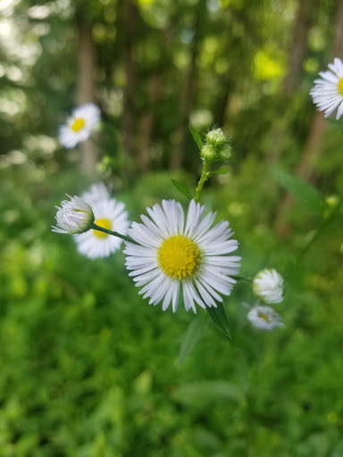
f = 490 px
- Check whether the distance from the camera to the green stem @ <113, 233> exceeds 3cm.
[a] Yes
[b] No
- a
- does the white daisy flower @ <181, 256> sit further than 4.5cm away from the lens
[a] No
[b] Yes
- b
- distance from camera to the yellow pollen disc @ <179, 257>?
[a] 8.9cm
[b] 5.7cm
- a
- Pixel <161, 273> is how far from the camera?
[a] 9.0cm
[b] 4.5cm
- a
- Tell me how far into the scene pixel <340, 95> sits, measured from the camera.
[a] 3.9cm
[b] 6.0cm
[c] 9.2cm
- c
